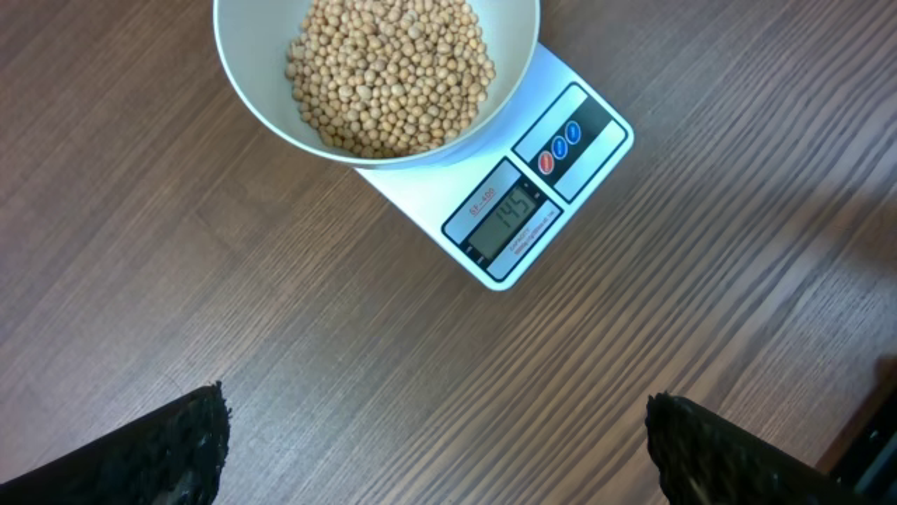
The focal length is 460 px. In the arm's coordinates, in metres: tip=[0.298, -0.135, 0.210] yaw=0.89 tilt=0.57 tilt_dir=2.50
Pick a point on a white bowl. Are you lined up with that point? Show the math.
White bowl: pixel (257, 23)
Where the gripper would land: (456, 339)
Gap right in the picture ≈ -0.112 m
Gap up in the picture ≈ 0.180 m
Picture right, in the arm's axes = (cos(yaw), sin(yaw)) = (cos(0.89), sin(0.89)) = (0.629, 0.777)
Picture up, in the arm's axes = (-sin(yaw), cos(yaw)) = (-0.777, 0.629)
Move = gap right * picture right + gap up * picture up = -0.112 * (0.629, 0.777) + 0.180 * (-0.777, 0.629) = (-0.210, 0.026) m
New position = tip + move = (0.298, -0.135) + (-0.210, 0.026) = (0.088, -0.109) m
Length of the move = sqrt((-0.210)^2 + 0.026^2) = 0.212 m
Lined up (within 0.02 m)? 0.212 >= 0.02, so no
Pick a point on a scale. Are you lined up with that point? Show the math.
Scale: pixel (494, 202)
Where the gripper would land: (456, 339)
Gap right in the picture ≈ 0.025 m
Gap up in the picture ≈ 0.092 m
Picture right, in the arm's axes = (cos(yaw), sin(yaw)) = (cos(0.89), sin(0.89)) = (0.629, 0.777)
Picture up, in the arm's axes = (-sin(yaw), cos(yaw)) = (-0.777, 0.629)
Move = gap right * picture right + gap up * picture up = 0.025 * (0.629, 0.777) + 0.092 * (-0.777, 0.629) = (-0.056, 0.077) m
New position = tip + move = (0.298, -0.135) + (-0.056, 0.077) = (0.242, -0.058) m
Length of the move = sqrt((-0.056)^2 + 0.077^2) = 0.095 m
Lined up (within 0.02 m)? 0.095 >= 0.02, so no
